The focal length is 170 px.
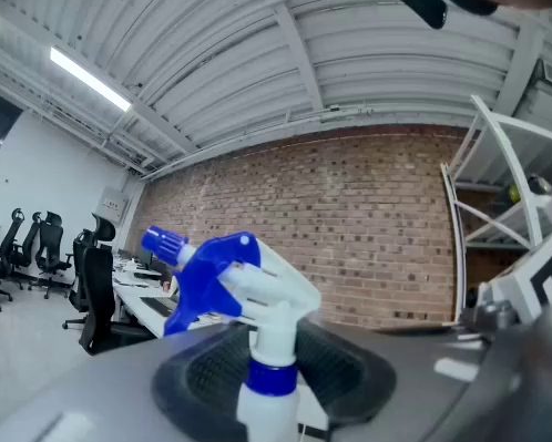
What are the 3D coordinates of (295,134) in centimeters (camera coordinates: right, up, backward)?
(20.7, 90.8, -167.0)

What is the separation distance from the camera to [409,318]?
2.521 feet

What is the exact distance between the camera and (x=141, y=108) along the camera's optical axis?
151.6 centimetres

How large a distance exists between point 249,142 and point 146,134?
1772mm

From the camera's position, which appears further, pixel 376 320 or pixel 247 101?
pixel 247 101

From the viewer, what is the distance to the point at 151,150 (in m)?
2.241

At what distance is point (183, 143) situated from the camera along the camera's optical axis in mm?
2173

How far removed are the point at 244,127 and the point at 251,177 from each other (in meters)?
0.901

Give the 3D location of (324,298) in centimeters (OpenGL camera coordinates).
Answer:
(32.0, -50.2, -100.4)

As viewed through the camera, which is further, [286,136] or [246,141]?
[246,141]

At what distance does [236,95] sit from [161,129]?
3.642 ft

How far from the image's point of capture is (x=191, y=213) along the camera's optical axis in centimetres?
183.4

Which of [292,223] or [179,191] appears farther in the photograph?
[179,191]

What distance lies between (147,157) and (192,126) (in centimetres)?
109.3

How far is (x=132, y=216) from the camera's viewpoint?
2572 mm

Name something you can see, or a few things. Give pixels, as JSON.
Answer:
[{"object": "spray bottle", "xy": [239, 276]}]

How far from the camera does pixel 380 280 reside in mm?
922

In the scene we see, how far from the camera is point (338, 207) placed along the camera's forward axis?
1.207 metres
